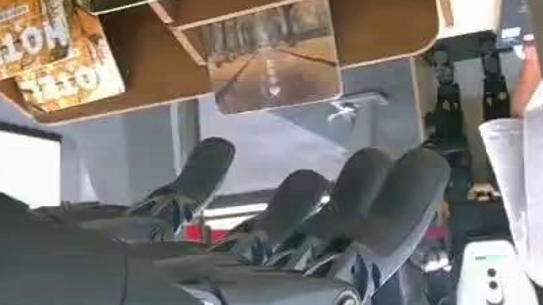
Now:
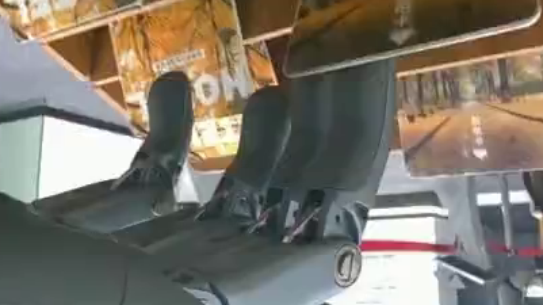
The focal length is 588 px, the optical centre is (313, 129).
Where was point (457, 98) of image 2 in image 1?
[254, 44]
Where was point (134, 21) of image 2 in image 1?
out of view
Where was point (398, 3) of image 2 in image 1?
out of view
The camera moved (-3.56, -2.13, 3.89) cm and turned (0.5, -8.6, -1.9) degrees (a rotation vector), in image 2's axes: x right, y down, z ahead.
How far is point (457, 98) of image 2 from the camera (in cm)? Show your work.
Same point in image 1: (254, 44)
Lens distortion: small
Without the rotation = (254, 44) rotated by (-0.5, 8.6, 1.9) degrees = (345, 49)
Parallax in x = 345 - 457 = -112 px
Pixels from centre = 345 - 313 = 32 px
Depth = (focal length * move right - pixels from centre * move ahead) / parallax = (588 * (-3.56) - 32 * 3.89) / (-112) = (-2093.28 - 124.48) / (-112) = -2217.76 / (-112) = 19.8 cm
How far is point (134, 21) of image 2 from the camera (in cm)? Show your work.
Same point in image 1: out of view, so can't triangulate
Depth ≈ 20.3 cm
